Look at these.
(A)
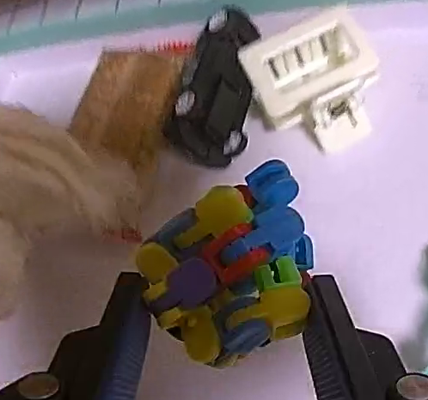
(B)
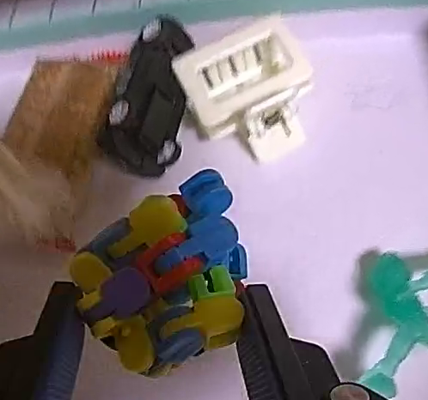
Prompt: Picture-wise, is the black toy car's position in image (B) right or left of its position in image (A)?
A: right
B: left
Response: B

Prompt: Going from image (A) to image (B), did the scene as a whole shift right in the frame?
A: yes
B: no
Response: B

